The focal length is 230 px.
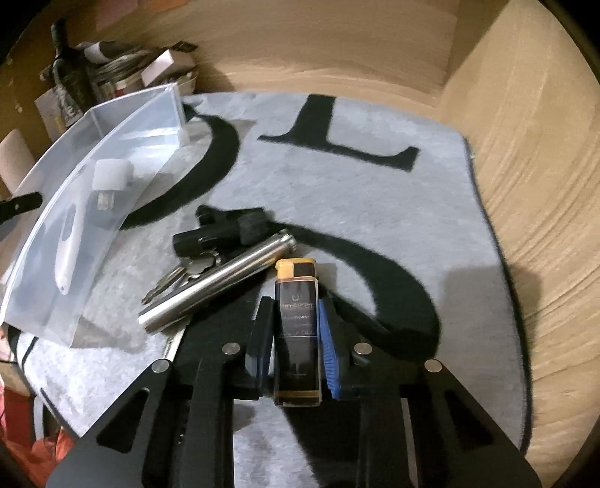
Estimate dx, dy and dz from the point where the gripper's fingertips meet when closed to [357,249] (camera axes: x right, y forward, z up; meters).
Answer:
(0.041, 0.021, 0.036)

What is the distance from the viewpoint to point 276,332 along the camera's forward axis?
10.6cm

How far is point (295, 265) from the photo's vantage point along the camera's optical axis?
125 millimetres

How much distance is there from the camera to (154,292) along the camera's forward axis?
12.8 centimetres

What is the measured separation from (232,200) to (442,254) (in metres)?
0.167

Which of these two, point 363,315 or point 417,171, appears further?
point 417,171

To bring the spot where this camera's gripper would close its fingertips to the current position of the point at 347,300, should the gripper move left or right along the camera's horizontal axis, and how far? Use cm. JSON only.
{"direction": "right", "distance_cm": 3.0}

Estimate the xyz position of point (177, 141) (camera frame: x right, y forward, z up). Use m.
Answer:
(-0.130, 0.215, 0.120)

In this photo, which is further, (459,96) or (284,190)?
(459,96)

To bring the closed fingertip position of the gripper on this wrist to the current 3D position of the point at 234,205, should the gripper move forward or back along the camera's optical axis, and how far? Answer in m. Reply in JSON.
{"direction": "forward", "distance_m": 0.042}

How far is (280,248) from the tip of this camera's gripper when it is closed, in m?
0.038

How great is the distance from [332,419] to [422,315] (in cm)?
8.0

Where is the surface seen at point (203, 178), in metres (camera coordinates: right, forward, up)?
(-0.081, 0.190, 0.064)

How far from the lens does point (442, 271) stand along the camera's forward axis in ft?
0.457

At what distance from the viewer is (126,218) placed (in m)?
0.165

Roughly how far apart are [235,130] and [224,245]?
0.566 feet

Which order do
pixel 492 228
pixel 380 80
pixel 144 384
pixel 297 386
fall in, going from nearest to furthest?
pixel 144 384
pixel 297 386
pixel 492 228
pixel 380 80

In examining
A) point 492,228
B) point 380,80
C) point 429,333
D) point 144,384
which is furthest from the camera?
point 380,80

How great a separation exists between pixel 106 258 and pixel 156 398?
0.148 metres

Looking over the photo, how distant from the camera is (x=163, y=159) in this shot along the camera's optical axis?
201 millimetres

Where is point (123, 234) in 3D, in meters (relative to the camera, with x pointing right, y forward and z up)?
(-0.143, 0.155, 0.012)

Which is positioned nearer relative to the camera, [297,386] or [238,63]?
[297,386]

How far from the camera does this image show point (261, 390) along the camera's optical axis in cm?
6.8

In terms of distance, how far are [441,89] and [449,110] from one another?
5.8 centimetres

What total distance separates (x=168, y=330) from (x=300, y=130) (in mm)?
229

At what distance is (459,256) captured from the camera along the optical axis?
5.74 inches

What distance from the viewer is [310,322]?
10.7 cm
